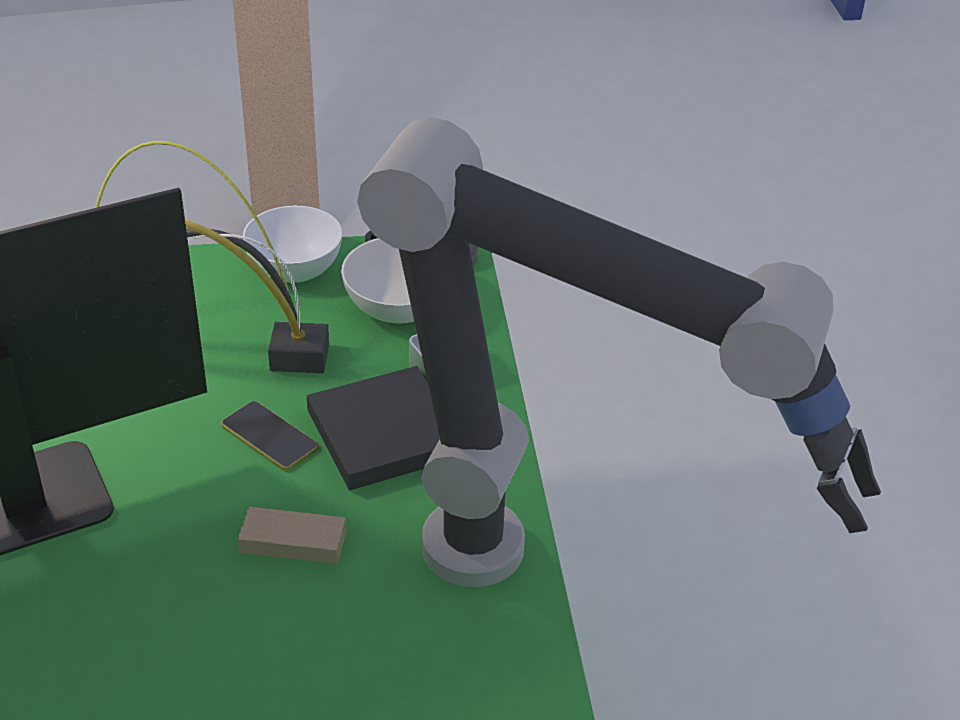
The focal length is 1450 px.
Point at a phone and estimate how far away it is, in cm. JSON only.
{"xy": [270, 435], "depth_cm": 211.9}
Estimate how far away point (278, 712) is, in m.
1.76
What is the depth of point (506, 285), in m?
3.61
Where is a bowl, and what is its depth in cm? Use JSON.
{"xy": [297, 240], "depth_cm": 246.9}
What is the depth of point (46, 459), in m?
2.07
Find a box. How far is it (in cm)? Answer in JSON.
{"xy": [292, 535], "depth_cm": 194.5}
